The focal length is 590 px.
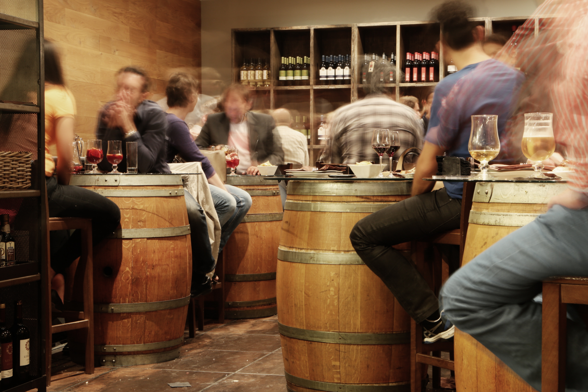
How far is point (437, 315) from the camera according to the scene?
2.10 metres

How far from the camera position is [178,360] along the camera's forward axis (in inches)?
114

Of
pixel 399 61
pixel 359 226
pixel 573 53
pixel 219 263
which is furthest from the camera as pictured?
pixel 399 61

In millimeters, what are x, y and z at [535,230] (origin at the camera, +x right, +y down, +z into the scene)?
(481, 68, 1180)

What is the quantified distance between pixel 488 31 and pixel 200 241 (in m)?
4.44

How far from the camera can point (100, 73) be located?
5289 millimetres

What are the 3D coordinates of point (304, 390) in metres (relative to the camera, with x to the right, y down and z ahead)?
(0.04, 0.75, 2.29)

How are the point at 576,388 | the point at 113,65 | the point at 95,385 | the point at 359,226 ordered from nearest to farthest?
the point at 576,388
the point at 359,226
the point at 95,385
the point at 113,65

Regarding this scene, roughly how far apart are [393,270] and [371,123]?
1732mm

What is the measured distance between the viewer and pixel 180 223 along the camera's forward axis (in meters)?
2.88

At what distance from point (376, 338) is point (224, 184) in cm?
185

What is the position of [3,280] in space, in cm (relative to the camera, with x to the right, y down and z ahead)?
(-106, 31, 216)

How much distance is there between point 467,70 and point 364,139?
145cm

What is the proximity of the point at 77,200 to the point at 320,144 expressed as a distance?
4457mm

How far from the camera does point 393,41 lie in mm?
6727

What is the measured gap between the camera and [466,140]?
213cm

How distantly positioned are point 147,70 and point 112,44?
0.64m

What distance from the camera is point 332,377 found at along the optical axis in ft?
7.24

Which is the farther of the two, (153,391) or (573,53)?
(153,391)

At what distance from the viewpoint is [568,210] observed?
1133mm

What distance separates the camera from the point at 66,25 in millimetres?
4824

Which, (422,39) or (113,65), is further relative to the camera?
(422,39)
